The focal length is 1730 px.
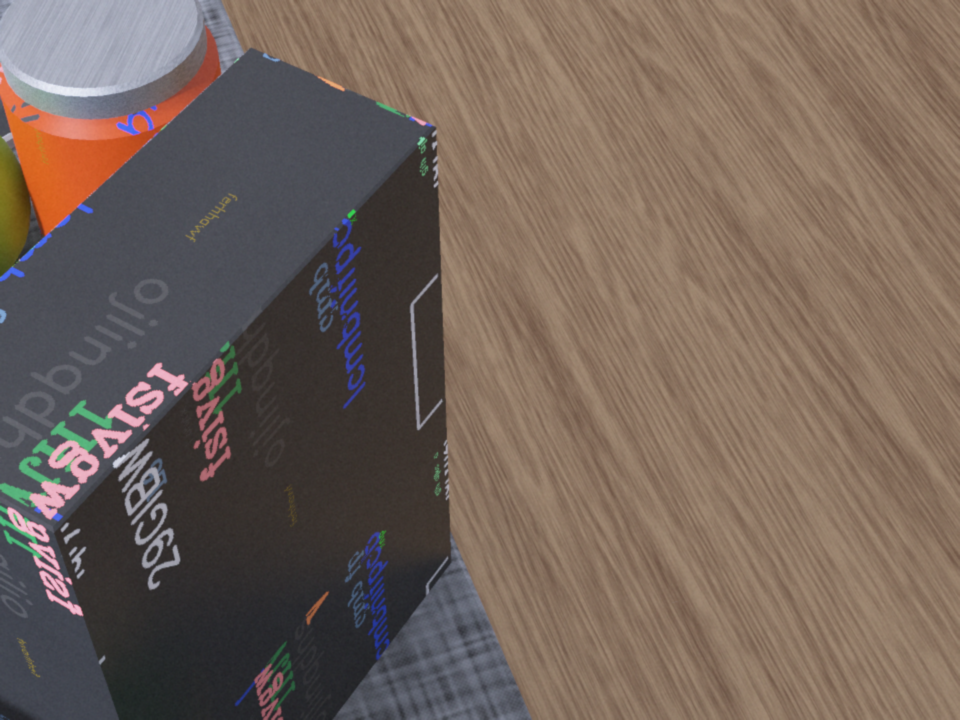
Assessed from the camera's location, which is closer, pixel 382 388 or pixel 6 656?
pixel 6 656

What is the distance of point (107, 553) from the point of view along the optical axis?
0.40 m

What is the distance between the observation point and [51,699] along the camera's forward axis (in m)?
0.46

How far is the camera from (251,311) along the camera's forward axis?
0.42 m

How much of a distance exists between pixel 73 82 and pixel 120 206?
0.641 feet

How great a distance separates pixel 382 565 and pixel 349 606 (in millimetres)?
19

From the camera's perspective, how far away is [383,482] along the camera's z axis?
53.1cm

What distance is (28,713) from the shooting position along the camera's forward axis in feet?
1.59

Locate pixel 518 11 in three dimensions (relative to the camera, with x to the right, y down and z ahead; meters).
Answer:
(0.044, -0.399, 1.979)

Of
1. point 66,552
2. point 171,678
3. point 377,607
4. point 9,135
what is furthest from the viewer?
point 9,135

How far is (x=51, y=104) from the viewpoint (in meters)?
0.62

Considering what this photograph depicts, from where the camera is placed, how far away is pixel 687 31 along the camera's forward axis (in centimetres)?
195.5

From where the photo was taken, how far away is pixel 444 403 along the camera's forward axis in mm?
548

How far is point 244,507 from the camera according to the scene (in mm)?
453

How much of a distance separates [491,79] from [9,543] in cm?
155.3

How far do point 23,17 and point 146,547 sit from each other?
11.68 inches

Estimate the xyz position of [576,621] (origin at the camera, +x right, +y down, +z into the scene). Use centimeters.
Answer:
(8.2, 22.2, 146.3)

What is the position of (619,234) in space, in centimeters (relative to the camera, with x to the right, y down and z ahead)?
(14.2, -12.7, 175.2)

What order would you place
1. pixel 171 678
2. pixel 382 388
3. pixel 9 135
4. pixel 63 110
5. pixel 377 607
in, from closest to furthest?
pixel 171 678 → pixel 382 388 → pixel 377 607 → pixel 63 110 → pixel 9 135

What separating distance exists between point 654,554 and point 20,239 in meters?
0.91

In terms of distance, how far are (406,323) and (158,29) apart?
203mm

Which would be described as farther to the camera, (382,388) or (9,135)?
(9,135)

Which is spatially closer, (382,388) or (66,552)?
(66,552)
